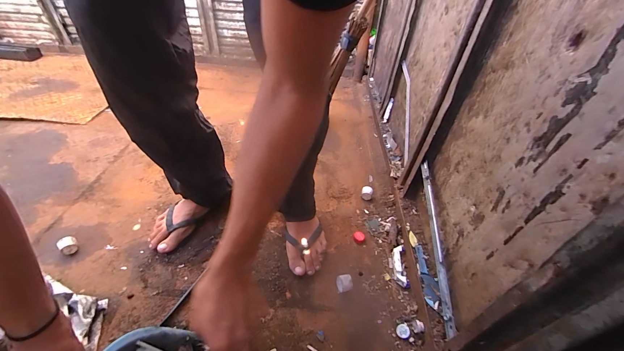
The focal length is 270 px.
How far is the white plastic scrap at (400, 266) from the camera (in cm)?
62.5
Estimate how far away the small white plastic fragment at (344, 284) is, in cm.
58.1
